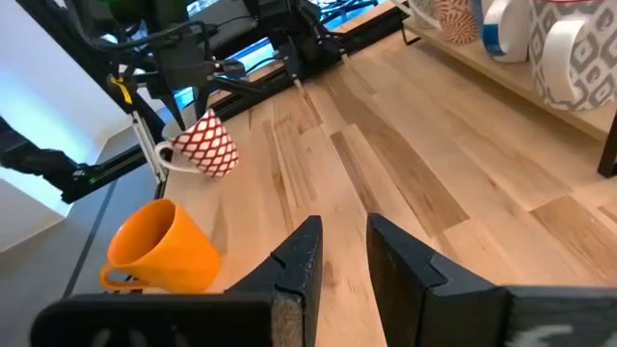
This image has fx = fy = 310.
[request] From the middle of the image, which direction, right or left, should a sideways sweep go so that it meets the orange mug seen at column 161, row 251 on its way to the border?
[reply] Left.
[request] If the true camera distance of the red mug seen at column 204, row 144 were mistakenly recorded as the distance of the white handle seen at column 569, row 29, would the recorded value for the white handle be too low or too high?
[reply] Too high.
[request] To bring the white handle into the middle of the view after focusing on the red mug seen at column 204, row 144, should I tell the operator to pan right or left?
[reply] Right.
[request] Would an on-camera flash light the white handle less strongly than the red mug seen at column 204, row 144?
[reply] No.
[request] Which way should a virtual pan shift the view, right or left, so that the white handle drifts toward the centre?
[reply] Right.
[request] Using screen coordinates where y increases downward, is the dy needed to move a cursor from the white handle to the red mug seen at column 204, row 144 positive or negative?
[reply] Positive.
